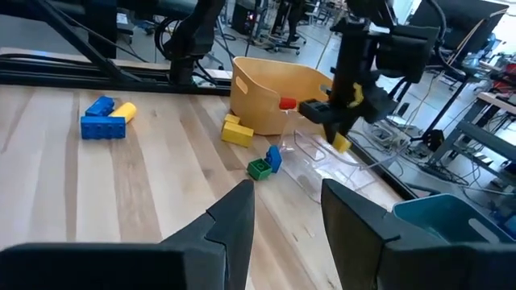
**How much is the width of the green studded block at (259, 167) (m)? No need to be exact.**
Best guess: 0.04 metres.

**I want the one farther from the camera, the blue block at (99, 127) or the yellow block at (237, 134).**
The yellow block is the farther one.

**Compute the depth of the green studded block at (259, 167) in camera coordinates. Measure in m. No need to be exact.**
Looks like 0.47 metres.

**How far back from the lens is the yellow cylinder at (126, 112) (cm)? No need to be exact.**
Close to 49 centimetres.

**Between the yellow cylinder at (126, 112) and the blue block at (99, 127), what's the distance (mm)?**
Just about 68 millimetres.

